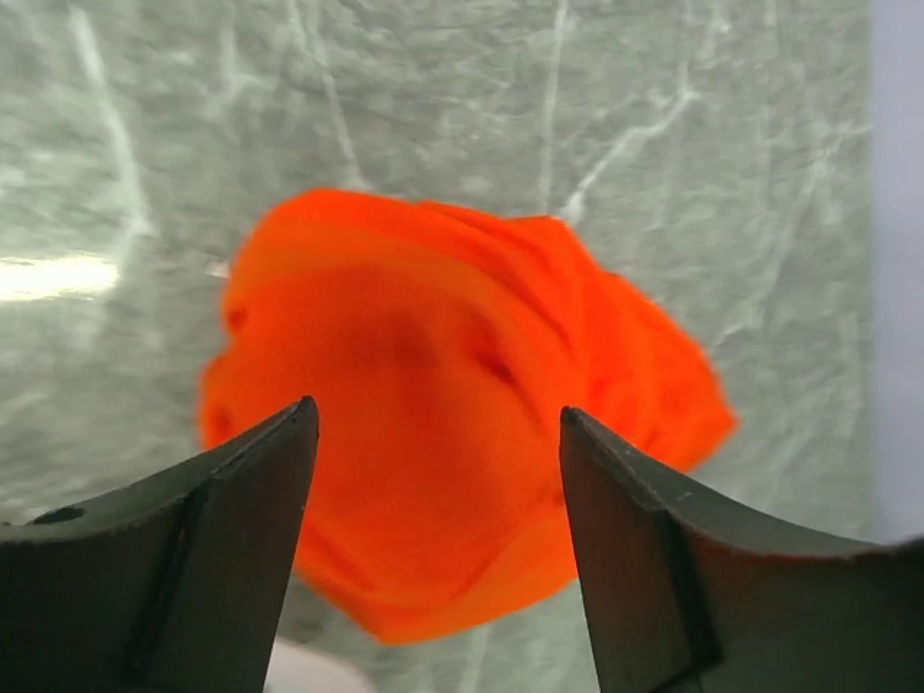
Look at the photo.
the cloth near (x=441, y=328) forward offset from the jaw tips along the gripper's pointing direction ... 8.8 cm
